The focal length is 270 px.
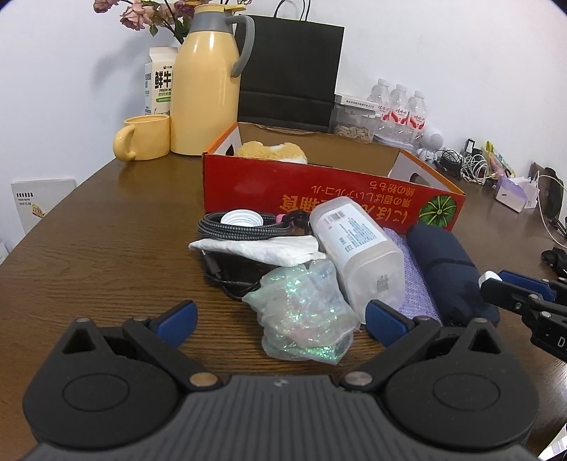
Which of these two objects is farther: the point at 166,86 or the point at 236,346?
the point at 166,86

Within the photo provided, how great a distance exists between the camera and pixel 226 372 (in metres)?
0.14

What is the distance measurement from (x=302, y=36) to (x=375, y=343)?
625 mm

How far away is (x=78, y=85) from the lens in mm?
542

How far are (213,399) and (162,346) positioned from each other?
0.03 meters

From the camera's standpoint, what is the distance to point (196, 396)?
0.169 ft

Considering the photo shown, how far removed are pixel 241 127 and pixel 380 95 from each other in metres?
0.45

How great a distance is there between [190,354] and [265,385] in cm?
11.4

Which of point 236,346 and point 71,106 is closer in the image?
point 236,346

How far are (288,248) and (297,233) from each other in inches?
3.24

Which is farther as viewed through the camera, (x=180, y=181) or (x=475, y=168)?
(x=475, y=168)

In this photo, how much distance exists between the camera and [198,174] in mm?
400

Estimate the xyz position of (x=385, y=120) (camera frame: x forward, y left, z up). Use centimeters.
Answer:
(65.7, -29.2, 33.1)

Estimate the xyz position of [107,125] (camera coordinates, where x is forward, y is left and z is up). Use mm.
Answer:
(635, 541, 347)

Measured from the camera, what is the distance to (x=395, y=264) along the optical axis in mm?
156

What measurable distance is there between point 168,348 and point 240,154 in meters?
0.31

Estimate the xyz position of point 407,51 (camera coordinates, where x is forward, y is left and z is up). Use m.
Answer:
(0.583, -0.379, 0.557)

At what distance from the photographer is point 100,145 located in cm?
66.5

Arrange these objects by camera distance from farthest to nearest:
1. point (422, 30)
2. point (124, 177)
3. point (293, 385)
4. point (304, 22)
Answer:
point (422, 30), point (304, 22), point (124, 177), point (293, 385)

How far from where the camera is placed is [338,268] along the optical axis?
0.16 metres

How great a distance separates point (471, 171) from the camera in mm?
707

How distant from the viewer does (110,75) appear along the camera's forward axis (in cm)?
55.3

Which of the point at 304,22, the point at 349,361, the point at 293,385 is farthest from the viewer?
the point at 304,22
